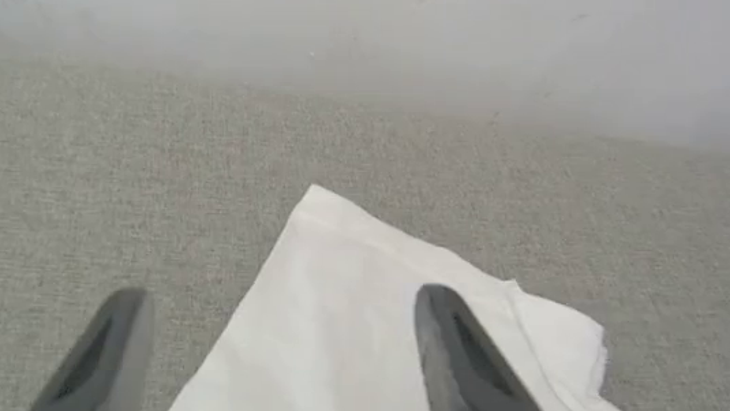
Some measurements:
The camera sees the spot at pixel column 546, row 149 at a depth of thirty-eight centimetres.
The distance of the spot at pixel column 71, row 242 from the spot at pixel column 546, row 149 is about twenty-five centimetres.
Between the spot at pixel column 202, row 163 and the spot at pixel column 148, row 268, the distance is seven centimetres.
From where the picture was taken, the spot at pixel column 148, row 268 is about twenty-five centimetres away.
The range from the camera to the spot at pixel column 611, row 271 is thirty-two centimetres.
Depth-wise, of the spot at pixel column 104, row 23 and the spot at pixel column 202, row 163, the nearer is the spot at pixel column 202, row 163.
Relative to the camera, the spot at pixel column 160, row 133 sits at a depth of thirty centimetres.
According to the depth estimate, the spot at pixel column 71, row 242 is twenty-five centimetres from the camera.
